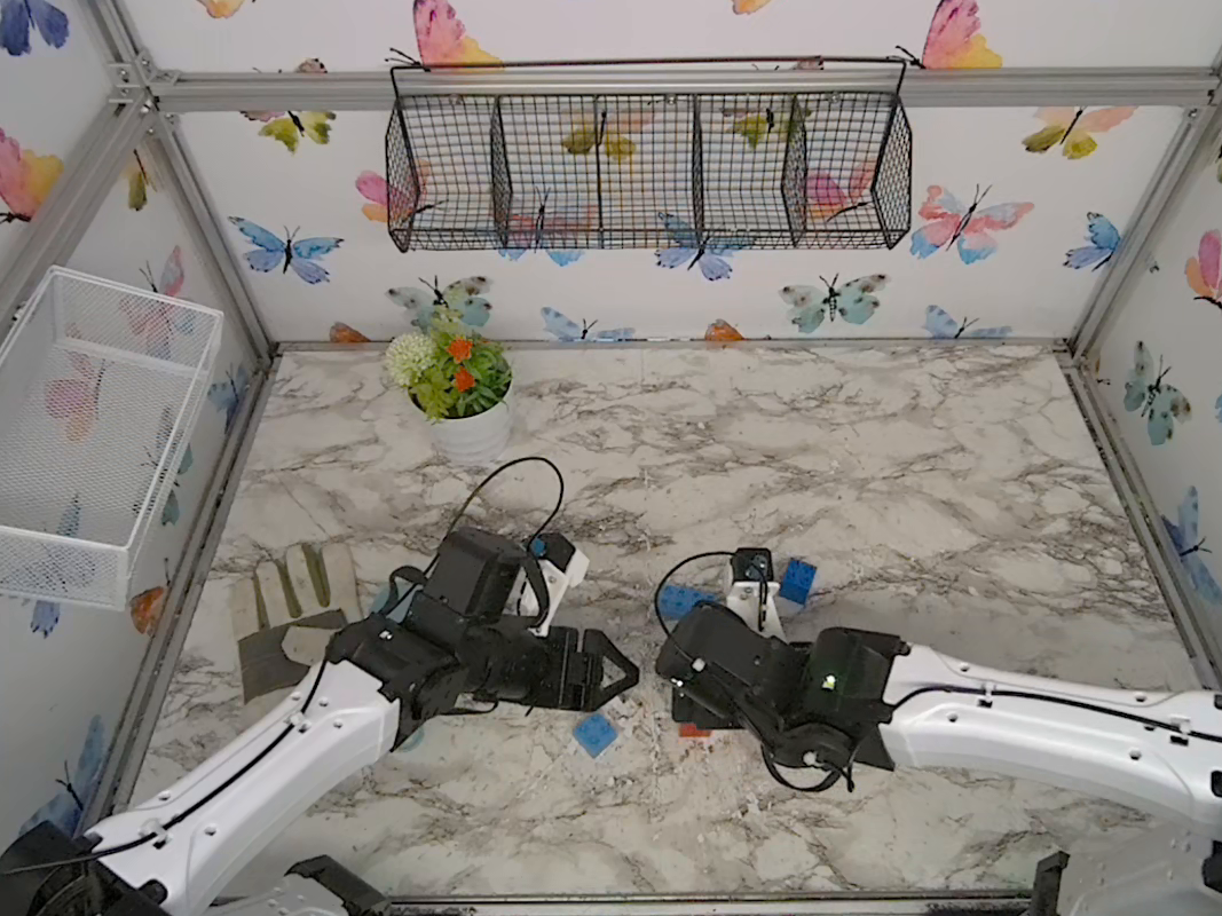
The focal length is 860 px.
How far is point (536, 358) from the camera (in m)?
1.24
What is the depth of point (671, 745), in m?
0.88
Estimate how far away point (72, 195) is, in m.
0.82
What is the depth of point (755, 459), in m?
1.11
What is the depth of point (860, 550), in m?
1.03
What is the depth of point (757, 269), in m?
1.18
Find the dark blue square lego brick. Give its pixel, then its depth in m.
(801, 578), 0.958 m
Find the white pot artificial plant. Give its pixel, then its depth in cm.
(463, 389), 99.2 cm
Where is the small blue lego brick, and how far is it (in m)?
(597, 731), 0.871 m
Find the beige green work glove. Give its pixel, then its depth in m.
(300, 602), 0.968 m
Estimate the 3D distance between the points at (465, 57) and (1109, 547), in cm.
93.2
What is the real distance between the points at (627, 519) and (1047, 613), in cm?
48.9
